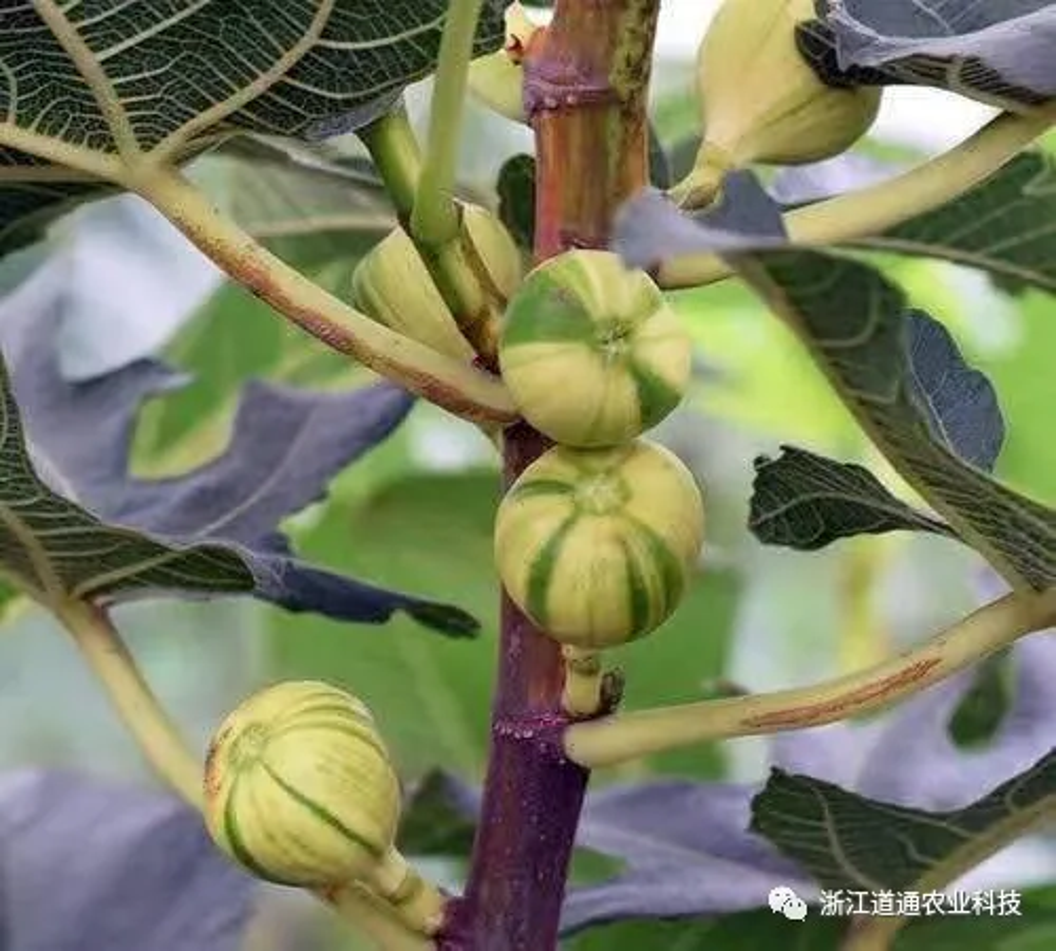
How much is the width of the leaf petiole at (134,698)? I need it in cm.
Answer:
0.8 centimeters
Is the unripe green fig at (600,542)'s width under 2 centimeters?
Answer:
no
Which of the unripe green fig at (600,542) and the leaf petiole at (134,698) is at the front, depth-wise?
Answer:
the unripe green fig
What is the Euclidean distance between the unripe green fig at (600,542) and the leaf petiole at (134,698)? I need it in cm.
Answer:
15.7 centimeters
